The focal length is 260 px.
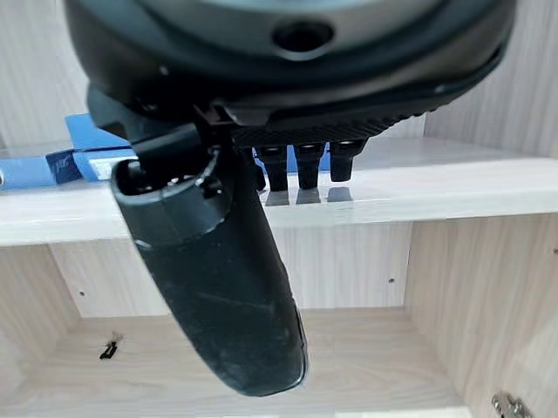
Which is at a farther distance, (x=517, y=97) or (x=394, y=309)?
(x=394, y=309)

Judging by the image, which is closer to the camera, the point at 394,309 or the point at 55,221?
the point at 55,221

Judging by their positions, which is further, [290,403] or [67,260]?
[67,260]

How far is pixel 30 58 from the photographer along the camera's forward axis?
432mm

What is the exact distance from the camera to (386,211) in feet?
0.554

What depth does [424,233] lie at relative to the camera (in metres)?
0.405

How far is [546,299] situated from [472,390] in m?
0.175

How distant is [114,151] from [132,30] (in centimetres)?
28.9

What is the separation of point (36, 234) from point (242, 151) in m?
0.203

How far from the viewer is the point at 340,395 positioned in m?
0.365

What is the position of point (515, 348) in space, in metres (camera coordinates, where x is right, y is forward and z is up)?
(0.216, 0.238, -0.120)

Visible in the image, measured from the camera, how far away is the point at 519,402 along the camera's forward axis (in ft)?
0.770

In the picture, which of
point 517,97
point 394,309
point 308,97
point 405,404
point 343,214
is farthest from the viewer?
point 394,309

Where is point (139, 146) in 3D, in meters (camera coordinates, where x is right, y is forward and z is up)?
(-0.031, 0.060, 0.016)

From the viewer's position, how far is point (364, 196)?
17.2cm

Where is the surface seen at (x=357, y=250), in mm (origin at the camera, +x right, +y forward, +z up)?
(143, 478, -60)

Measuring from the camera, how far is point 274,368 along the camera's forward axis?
0.086m

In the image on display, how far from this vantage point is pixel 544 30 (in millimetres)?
212

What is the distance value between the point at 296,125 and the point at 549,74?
28.3cm

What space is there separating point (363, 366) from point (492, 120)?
14.45 inches

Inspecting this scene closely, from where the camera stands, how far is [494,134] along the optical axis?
0.284 metres

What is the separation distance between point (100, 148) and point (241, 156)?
0.289 m

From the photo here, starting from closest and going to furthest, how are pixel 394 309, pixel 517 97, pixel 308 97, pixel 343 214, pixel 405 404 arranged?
pixel 308 97
pixel 343 214
pixel 517 97
pixel 405 404
pixel 394 309
